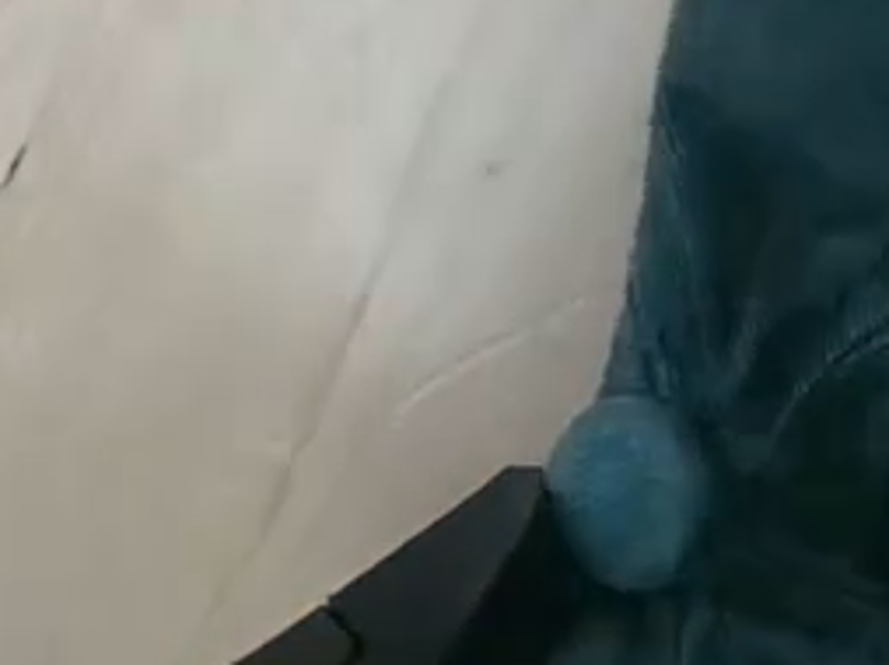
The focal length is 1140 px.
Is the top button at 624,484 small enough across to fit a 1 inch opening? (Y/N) Y
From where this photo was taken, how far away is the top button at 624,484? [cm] 9.9 centimetres
